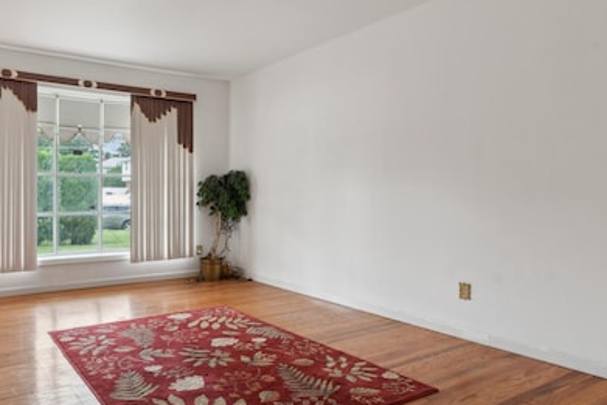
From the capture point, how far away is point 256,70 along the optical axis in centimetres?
582

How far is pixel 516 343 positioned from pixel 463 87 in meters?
1.86

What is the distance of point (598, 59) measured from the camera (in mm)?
3069

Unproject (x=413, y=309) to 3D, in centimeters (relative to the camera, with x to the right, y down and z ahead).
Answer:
(89, 88, 411)

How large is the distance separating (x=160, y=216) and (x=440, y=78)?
11.5 ft

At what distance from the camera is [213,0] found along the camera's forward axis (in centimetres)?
363

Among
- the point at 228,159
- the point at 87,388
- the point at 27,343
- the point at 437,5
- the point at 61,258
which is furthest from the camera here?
the point at 228,159

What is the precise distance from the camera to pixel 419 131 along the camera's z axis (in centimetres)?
405

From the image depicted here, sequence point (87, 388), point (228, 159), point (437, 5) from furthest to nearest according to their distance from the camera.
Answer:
point (228, 159) → point (437, 5) → point (87, 388)

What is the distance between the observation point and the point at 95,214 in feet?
17.7

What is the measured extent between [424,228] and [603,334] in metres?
1.34

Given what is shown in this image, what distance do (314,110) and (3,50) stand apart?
3287 millimetres

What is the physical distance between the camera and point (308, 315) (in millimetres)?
4343

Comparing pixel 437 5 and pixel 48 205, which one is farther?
pixel 48 205

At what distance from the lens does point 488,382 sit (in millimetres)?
2934

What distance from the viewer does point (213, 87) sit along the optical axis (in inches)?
242

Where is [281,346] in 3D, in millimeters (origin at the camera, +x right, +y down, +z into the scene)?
(-168, 1021, 3419)

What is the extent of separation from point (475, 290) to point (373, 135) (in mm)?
1584

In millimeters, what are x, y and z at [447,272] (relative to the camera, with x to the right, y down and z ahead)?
(1092, 535, 3870)

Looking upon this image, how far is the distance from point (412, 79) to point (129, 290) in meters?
3.59

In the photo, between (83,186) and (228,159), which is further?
(228,159)

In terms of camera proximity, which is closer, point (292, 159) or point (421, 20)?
point (421, 20)

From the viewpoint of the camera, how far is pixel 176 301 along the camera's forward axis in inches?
184
